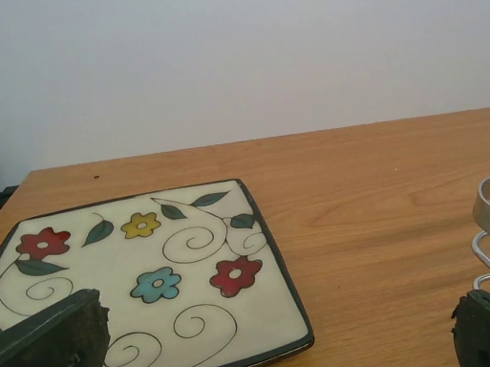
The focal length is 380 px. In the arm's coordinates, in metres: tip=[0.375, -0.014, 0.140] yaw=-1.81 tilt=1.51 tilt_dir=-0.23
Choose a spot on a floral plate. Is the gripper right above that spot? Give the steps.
Floral plate: pixel (184, 264)
Spot straight below the gripper: below the picture
Error right in the picture: about -0.083 m
Error up in the picture: about 0.157 m
Picture right, in the arm's axes = (cos(yaw), sin(yaw)) = (cos(-1.81), sin(-1.81)) = (-0.237, -0.972)
Picture up, in the arm's axes = (-sin(yaw), cos(yaw)) = (0.972, -0.237)
Move = error right * picture right + error up * picture up = -0.083 * (-0.237, -0.972) + 0.157 * (0.972, -0.237) = (0.172, 0.043) m
Goal = tip + move = (0.375, -0.014) + (0.172, 0.043) = (0.547, 0.029) m
Distance to move = sqrt(0.172^2 + 0.043^2) = 0.177 m
Lined up (within 0.02 m)? 0.177 >= 0.02, so no
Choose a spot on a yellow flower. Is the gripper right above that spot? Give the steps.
Yellow flower: pixel (141, 226)
Spot straight below the gripper: below the picture
Error right in the picture: about -0.133 m
Error up in the picture: about 0.207 m
Picture right, in the arm's axes = (cos(yaw), sin(yaw)) = (cos(-1.81), sin(-1.81)) = (-0.237, -0.972)
Picture up, in the arm's axes = (-sin(yaw), cos(yaw)) = (0.972, -0.237)
Move = error right * picture right + error up * picture up = -0.133 * (-0.237, -0.972) + 0.207 * (0.972, -0.237) = (0.233, 0.080) m
Goal = tip + move = (0.375, -0.014) + (0.233, 0.080) = (0.608, 0.066) m
Distance to move = sqrt(0.233^2 + 0.080^2) = 0.246 m
Lined up (within 0.02 m)? 0.246 >= 0.02, so no
